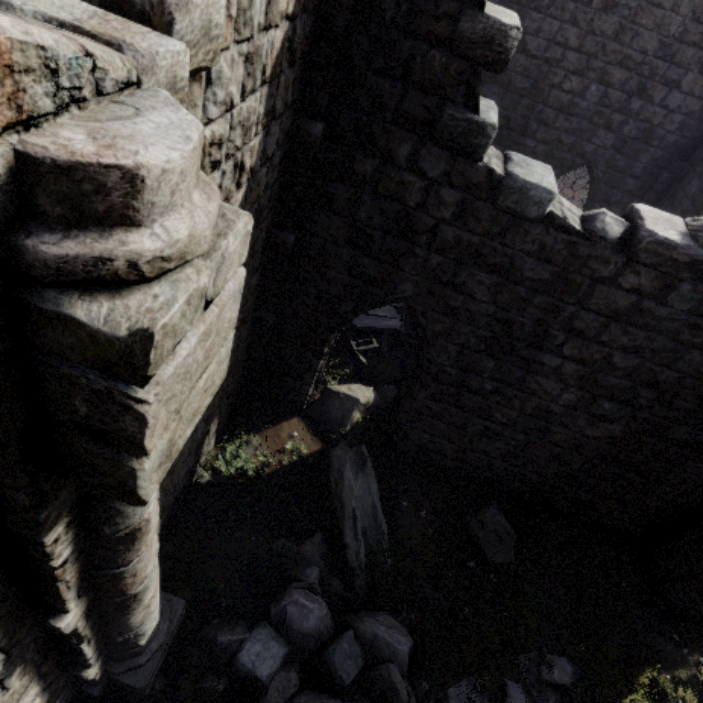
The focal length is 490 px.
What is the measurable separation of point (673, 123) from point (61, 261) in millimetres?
16216

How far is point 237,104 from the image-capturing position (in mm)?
3703

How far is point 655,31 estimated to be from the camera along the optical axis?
38.8ft

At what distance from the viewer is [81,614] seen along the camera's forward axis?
3899mm

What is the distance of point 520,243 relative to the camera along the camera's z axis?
6.50m

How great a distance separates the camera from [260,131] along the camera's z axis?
4.54 m

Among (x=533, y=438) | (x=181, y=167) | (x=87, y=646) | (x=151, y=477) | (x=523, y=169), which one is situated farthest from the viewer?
(x=533, y=438)

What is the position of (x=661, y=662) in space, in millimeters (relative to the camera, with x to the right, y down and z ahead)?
(5391, 5401, 9093)

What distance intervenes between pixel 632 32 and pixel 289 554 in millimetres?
14422

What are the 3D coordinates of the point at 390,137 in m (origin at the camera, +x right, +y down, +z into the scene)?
(0.48, -2.69, 5.93)

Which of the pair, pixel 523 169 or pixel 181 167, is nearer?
pixel 181 167

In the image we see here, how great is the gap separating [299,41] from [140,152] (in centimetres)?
402

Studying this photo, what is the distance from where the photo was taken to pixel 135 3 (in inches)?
86.8

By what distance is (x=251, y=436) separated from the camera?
31.1ft

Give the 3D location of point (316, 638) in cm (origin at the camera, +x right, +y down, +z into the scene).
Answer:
(-52, 412, 731)

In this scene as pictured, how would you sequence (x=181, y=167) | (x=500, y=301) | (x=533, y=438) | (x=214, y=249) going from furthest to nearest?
(x=533, y=438), (x=500, y=301), (x=214, y=249), (x=181, y=167)

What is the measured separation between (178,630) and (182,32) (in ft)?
23.7

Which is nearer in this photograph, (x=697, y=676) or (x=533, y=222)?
(x=533, y=222)

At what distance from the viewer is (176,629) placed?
6.56 meters

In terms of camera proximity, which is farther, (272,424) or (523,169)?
(272,424)

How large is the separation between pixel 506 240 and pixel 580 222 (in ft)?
3.16

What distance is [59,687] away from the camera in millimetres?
5312

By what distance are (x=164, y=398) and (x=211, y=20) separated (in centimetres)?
212
